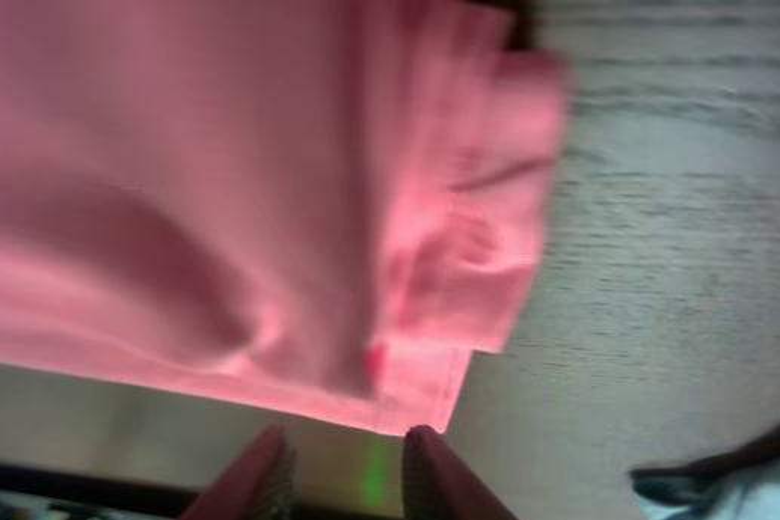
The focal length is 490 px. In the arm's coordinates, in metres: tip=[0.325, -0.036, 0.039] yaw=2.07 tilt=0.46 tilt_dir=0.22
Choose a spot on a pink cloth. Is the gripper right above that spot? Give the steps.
Pink cloth: pixel (207, 190)
Where the gripper would land: (366, 297)
Error right in the image ≈ -0.036 m
Error up in the image ≈ 0.025 m
Image right, in the arm's axes = (cos(yaw), sin(yaw)) = (cos(2.07), sin(2.07)) = (-0.479, 0.878)
Image up, in the arm's axes = (-sin(yaw), cos(yaw)) = (-0.878, -0.479)
Move = error right × image right + error up × image up = -0.036 × (-0.479, 0.878) + 0.025 × (-0.878, -0.479) = (-0.005, -0.044) m
New position = tip + move = (0.325, -0.036) + (-0.005, -0.044) = (0.320, -0.080) m
Distance to move = √((-0.005)² + (-0.044)²) = 0.044 m
Lined up (within 0.02 m)? 0.044 ≥ 0.02, so no
